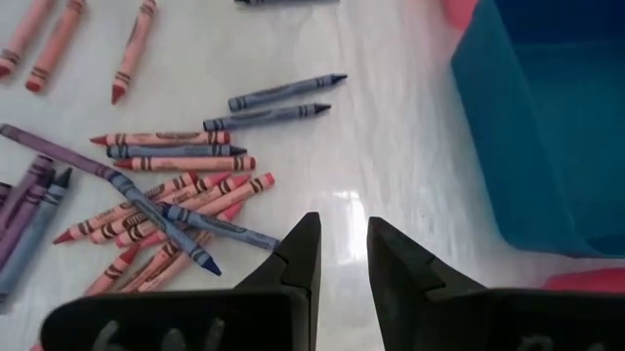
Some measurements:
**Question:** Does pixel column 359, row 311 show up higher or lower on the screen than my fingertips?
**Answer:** lower

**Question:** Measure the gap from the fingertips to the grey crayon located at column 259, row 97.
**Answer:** 15.1 centimeters

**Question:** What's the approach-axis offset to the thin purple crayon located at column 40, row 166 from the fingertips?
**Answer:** 8.6 centimeters

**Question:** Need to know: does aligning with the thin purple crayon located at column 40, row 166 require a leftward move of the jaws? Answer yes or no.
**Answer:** yes

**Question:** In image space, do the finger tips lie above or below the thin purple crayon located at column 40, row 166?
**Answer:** below

